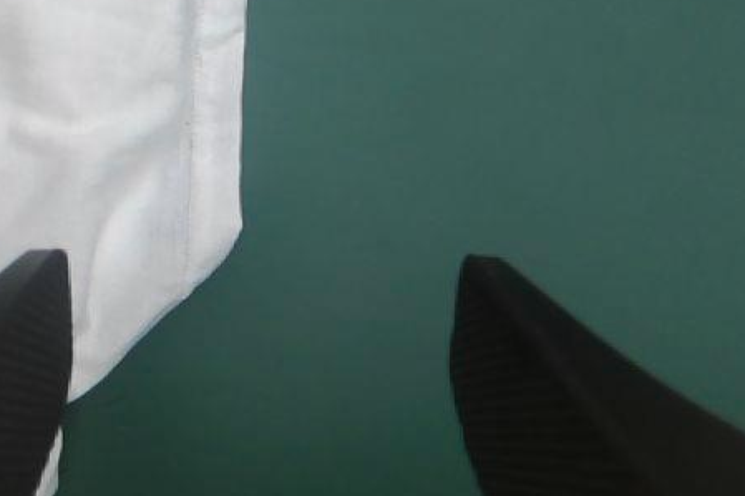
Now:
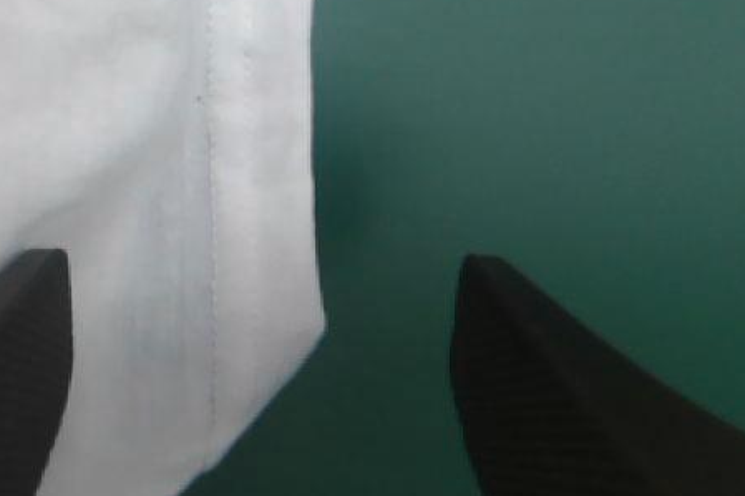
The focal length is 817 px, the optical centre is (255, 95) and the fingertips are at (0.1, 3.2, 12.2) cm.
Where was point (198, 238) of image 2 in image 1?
[183, 182]
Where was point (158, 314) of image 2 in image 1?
[163, 216]
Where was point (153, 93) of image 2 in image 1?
[167, 108]
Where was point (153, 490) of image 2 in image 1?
[155, 297]
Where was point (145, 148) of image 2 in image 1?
[162, 137]
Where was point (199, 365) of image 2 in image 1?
[182, 239]
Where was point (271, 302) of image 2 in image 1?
[217, 213]
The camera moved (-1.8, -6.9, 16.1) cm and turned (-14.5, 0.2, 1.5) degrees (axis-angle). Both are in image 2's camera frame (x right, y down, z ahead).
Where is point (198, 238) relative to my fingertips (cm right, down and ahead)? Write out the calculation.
Match in image 1: (183, 182)
Lens distortion: small
Corrected for the turn = (183, 182) rotated by (14.5, -0.2, -1.5) degrees = (179, -24)
Disparity in y = -24 - 238 = -262 px
Pixels from centre = -24 - 95 = -119 px
Depth = (focal length · move down - pixels from centre · move ahead) / disparity = (817 · (-6.9) - (-119) · 16.1) / (-262) = (-5637.3 - (-1915.9)) / (-262) = -3721.4 / (-262) = 14.2 cm
Right of the camera = (x - centre x) · depth / focal length = (198 - 255) · 14.2 / 817 = -1.0 cm
Down from the camera = (y - centre y) · depth / focal length = (238 - 95) · 14.2 / 817 = 2.5 cm
Offset = (right, down, depth) - fingertips = (-1.0, 2.5, 14.2) - (0.1, 3.2, 12.2) = (-1.1, -0.7, 2.0) cm
Would the fingertips close on that exact spot? no
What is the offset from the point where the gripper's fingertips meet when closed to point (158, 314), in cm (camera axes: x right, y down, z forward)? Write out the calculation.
Match in image 1: (163, 216)
Lens distortion: small
Corrected for the turn = (163, 216) rotated by (14.5, -0.2, -1.5) degrees = (161, 10)
Disparity in y = 10 - 314 = -304 px
Pixels from centre = 10 - 95 = -85 px
Depth = (focal length · move down - pixels from centre · move ahead) / disparity = (817 · (-6.9) - (-85) · 16.1) / (-304) = (-5637.3 - (-1368.5)) / (-304) = -4268.8 / (-304) = 14.0 cm
Right of the camera = (x - centre x) · depth / focal length = (158 - 255) · 14.0 / 817 = -1.7 cm
Down from the camera = (y - centre y) · depth / focal length = (314 - 95) · 14.0 / 817 = 3.8 cm
Offset = (right, down, depth) - fingertips = (-1.7, 3.8, 14.0) - (0.1, 3.2, 12.2) = (-1.8, 0.6, 1.8) cm
Would the fingertips close on that exact spot? maybe
